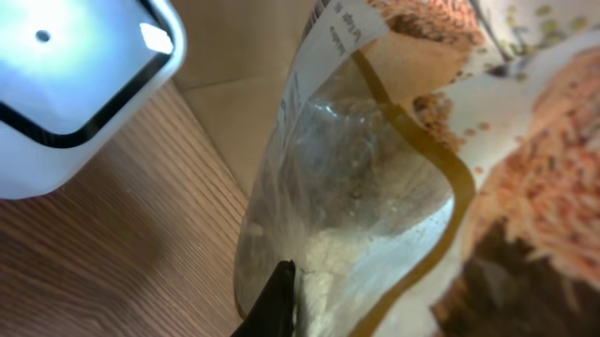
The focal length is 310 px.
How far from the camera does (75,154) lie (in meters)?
0.143

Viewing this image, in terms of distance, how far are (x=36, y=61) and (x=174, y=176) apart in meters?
0.147

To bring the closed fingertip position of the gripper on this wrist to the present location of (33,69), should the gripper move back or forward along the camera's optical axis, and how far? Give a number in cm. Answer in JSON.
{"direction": "forward", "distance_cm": 2.9}

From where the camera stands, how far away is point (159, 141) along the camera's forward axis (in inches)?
9.83

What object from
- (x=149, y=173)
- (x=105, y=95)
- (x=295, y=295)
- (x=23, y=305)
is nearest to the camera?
(x=295, y=295)

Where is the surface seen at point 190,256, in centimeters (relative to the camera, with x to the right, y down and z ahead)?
(-9.7, 8.1, 27.5)

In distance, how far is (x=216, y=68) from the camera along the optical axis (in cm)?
26.1

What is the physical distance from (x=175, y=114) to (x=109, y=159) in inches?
2.70

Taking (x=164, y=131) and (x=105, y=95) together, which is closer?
(x=105, y=95)

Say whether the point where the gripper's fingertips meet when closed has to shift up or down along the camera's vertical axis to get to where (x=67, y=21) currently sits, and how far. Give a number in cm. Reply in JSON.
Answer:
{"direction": "up", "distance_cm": 9.7}

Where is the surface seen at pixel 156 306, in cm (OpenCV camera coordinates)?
(-11.5, 11.4, 24.6)

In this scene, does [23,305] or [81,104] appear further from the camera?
[23,305]

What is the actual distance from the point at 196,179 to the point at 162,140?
4.8 centimetres

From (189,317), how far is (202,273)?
39mm

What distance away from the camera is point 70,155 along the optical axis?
0.141 meters

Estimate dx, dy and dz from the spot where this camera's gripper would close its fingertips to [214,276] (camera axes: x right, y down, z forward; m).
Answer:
(-0.082, 0.073, 0.205)

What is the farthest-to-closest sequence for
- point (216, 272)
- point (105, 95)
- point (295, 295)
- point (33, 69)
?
point (216, 272), point (105, 95), point (33, 69), point (295, 295)

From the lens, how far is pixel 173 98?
0.261 metres

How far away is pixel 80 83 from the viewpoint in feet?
0.449

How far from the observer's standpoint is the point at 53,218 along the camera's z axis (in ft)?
0.611

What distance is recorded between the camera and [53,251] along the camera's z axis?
18.6cm

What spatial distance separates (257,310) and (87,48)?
0.459 ft

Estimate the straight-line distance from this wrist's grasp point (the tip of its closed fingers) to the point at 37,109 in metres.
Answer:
0.130

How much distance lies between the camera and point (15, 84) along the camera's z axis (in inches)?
4.77

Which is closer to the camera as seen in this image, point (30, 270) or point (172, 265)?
point (30, 270)

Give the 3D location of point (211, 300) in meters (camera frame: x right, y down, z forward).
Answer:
(-0.084, 0.130, 0.296)
